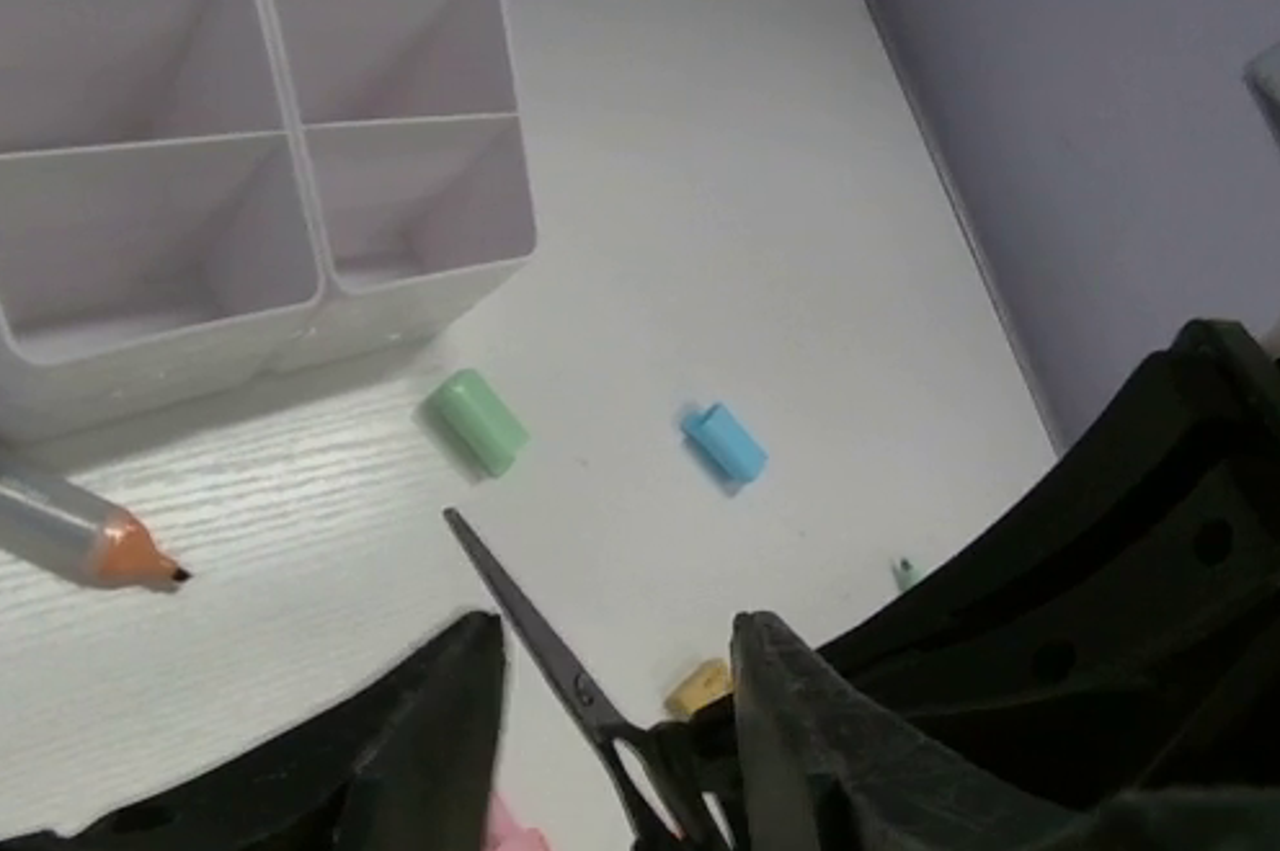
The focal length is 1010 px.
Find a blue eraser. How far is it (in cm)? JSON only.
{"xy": [716, 431], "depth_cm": 49.9}
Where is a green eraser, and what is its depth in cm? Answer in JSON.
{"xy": [465, 401], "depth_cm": 40.8}
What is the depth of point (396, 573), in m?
0.39
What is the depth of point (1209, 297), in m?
0.70
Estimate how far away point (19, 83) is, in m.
0.30
